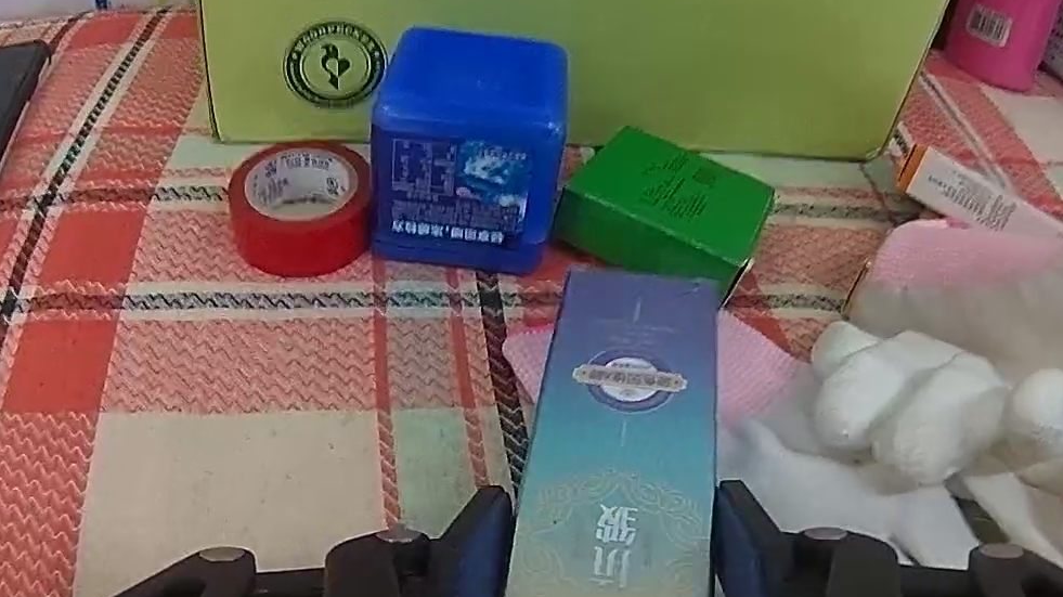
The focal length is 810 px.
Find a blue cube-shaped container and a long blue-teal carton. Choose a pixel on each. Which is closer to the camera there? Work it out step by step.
Blue cube-shaped container: pixel (467, 150), depth ≈ 21.5 cm
Long blue-teal carton: pixel (623, 450), depth ≈ 14.1 cm
Depths: 14.1 < 21.5
Answer: long blue-teal carton
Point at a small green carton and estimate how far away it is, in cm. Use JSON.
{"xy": [666, 206], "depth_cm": 25.3}
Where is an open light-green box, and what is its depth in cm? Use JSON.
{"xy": [579, 27], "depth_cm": 26.5}
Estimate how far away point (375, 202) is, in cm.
23.6
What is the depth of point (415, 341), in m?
0.223
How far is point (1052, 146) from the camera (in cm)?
40.9
